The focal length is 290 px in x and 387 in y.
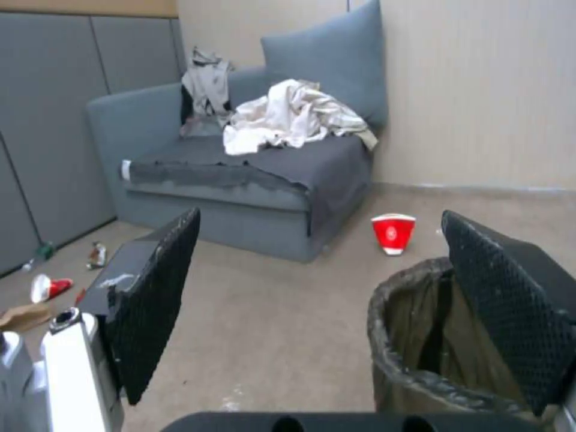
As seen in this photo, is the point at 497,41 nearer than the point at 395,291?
No

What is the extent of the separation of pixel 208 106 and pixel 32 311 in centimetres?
120.1

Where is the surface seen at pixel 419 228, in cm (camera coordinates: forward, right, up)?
(118.9, 53.4, -3.4)

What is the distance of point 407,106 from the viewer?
146.4cm

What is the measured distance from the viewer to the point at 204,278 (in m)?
1.137

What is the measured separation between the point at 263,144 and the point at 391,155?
0.720 metres

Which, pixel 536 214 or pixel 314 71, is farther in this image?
pixel 314 71

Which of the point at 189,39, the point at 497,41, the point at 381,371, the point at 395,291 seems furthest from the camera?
the point at 189,39

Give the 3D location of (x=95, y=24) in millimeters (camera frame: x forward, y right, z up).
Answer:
(1632, -1082, 811)

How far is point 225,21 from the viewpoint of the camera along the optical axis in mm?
1844

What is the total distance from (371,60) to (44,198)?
1749mm

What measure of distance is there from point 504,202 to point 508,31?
1.741 ft

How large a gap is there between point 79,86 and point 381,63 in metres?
1.612

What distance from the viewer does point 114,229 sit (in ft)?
5.652

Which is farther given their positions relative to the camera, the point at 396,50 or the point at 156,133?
the point at 156,133

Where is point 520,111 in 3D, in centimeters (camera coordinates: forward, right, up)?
(125.8, 100.3, 34.2)

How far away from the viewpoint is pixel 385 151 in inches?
61.97

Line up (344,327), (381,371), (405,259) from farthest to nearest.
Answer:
1. (405,259)
2. (344,327)
3. (381,371)

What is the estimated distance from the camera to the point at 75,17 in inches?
61.27

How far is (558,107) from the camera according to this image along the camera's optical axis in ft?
3.930

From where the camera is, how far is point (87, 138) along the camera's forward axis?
1664mm

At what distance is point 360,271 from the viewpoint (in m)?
1.026

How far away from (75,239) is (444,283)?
1884 mm
